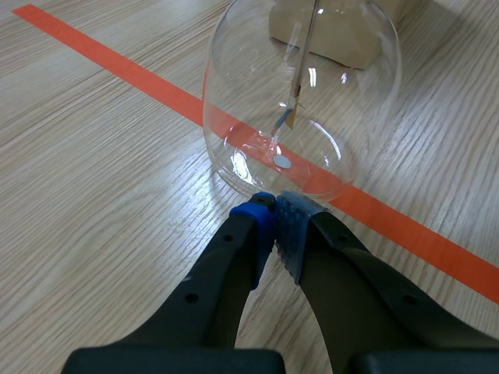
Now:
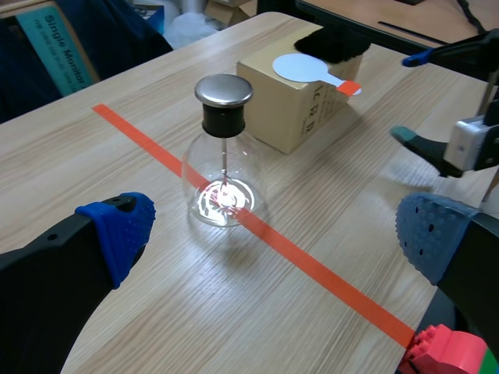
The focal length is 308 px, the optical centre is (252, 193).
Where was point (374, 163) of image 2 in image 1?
out of view
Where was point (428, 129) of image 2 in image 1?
out of view
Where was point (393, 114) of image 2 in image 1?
out of view
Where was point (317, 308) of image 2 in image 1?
out of view
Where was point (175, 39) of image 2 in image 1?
out of view
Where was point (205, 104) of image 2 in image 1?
out of view
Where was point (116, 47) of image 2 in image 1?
out of view
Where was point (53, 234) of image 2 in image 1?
on the gripper
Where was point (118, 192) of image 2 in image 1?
[67, 149]
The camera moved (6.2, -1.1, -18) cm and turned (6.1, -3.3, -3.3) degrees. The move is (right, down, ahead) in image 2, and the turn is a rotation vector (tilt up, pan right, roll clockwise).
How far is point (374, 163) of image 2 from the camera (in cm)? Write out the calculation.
Match in image 1: out of view, so can't triangulate
Estimated depth ≈ 42.5 cm
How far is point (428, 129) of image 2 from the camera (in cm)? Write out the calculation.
Match in image 1: out of view, so can't triangulate
Estimated depth ≈ 47.4 cm
